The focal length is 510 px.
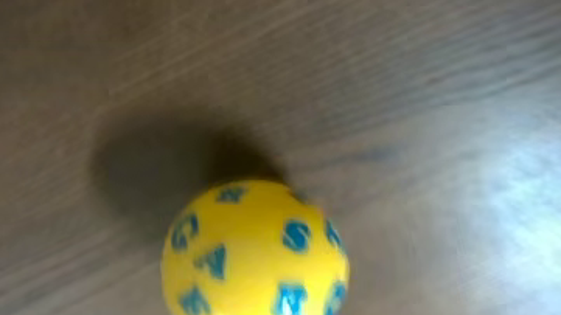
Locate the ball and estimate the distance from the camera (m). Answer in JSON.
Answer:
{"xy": [257, 272], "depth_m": 0.150}

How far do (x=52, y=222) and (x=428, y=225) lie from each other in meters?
0.16

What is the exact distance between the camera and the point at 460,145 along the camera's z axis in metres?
0.20

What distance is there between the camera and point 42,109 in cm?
19.3

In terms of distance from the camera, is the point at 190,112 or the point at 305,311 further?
the point at 190,112

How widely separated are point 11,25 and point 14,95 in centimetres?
2.5

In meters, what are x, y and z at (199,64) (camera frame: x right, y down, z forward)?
(-0.029, -0.034, 0.189)

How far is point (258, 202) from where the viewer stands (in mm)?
160

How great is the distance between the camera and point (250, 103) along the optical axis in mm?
195

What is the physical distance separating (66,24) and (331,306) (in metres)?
0.13

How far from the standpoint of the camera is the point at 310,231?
0.16 metres

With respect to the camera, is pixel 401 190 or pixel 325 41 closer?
pixel 325 41

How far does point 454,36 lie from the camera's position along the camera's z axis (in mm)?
188

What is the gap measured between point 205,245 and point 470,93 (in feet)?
0.39

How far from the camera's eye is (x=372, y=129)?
20.0 cm

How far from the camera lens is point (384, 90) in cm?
19.5

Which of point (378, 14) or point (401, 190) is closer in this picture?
point (378, 14)

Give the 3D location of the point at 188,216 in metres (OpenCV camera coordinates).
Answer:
(-0.030, 0.020, 0.167)
